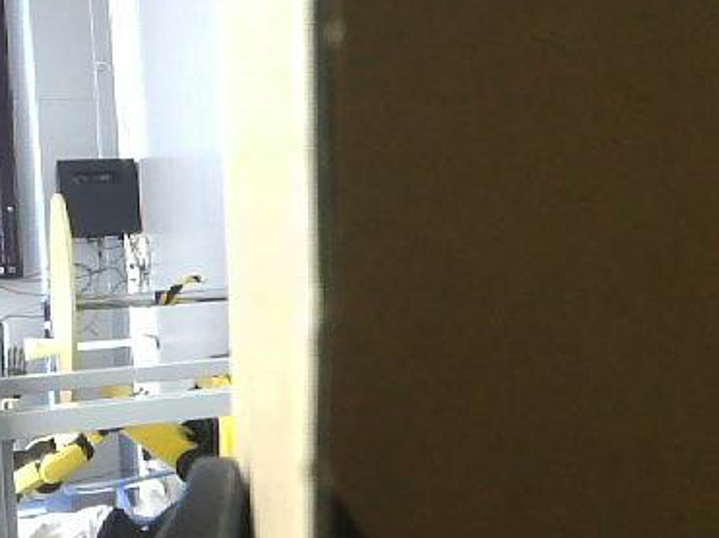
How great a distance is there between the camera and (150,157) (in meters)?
4.336

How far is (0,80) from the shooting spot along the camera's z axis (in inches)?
176.38

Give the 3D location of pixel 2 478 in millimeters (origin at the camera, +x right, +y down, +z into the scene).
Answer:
(-563, 334, 1467)

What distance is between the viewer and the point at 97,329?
4.425 m

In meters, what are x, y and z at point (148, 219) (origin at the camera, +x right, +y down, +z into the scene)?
(-0.993, -0.234, 4.438)

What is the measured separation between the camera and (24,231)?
4557mm

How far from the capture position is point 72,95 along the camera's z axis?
4590mm

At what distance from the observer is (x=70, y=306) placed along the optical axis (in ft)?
9.480

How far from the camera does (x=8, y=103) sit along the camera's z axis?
177.14 inches

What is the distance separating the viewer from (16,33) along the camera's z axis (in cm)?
449.6

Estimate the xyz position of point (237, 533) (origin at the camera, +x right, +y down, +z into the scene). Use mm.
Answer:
(-12, 27, 97)

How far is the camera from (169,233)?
13.267ft
